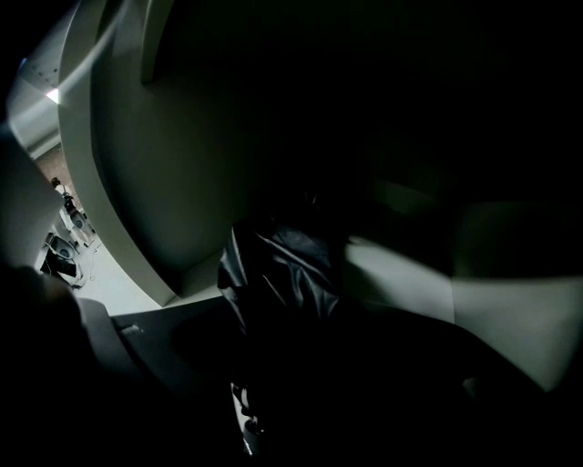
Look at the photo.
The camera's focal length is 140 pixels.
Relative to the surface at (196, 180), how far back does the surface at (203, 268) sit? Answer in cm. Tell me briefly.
Looks like 2.4 cm.

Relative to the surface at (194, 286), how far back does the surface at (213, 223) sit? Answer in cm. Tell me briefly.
Looks like 2.7 cm.

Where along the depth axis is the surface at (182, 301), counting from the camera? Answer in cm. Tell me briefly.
11.0 cm, roughly.

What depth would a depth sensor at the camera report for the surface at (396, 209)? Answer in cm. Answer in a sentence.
I'd say 25.8 cm.

